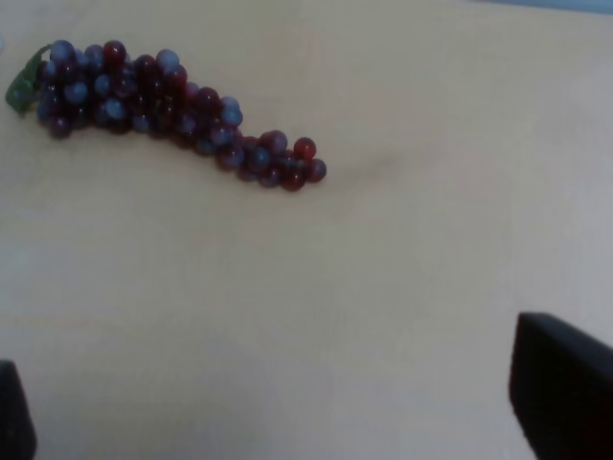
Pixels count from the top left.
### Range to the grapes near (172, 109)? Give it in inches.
19.0 in.

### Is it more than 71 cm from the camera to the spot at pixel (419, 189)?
No.

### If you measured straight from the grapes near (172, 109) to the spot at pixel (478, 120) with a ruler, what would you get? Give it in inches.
10.0 in.

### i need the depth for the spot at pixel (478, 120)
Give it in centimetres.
49.4 cm.

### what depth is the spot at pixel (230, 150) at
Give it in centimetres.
47.1 cm.

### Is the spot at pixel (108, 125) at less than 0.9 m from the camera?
Yes.

